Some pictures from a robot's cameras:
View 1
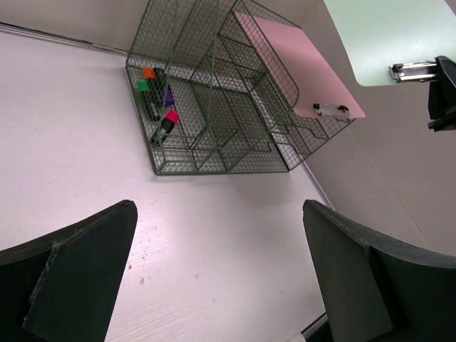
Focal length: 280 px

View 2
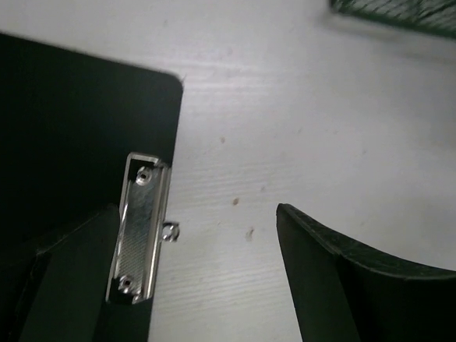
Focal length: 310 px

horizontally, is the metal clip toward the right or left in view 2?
left
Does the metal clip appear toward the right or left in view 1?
right
